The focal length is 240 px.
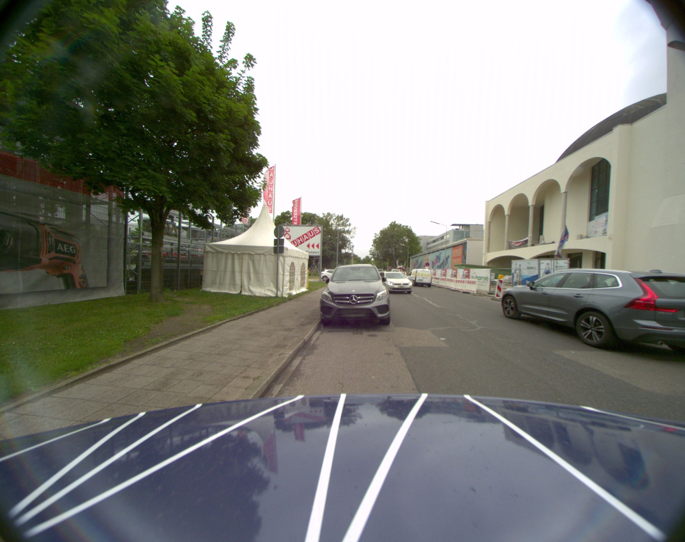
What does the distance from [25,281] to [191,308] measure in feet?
12.3

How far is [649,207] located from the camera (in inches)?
585

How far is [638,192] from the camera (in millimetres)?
15537

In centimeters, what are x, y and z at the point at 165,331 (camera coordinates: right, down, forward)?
(-414, 134, 559)

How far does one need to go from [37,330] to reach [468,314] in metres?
11.6

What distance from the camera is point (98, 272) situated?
25.8 ft

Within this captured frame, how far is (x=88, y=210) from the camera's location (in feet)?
24.6

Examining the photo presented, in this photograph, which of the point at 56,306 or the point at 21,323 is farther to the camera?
the point at 56,306

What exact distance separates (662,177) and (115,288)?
2826cm

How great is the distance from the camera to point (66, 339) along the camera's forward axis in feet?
14.8

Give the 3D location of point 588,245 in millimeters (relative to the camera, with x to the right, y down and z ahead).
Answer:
(18694, -2143, 18349)

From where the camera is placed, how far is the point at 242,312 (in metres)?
7.78

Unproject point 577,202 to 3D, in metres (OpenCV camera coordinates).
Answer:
(20.90, -6.39, 21.50)

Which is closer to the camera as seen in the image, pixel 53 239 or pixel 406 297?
pixel 53 239

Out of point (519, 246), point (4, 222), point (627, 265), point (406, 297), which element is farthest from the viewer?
point (519, 246)

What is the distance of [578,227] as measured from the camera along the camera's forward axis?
21.4 m

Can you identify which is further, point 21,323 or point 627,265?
point 627,265

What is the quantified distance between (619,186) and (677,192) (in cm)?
322

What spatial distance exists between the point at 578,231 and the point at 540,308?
22149 mm

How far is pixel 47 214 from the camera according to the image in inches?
259

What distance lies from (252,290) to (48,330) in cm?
653

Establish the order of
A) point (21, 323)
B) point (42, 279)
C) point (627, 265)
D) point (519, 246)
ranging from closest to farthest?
point (21, 323), point (42, 279), point (627, 265), point (519, 246)

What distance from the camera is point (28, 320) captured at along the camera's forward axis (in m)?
5.51
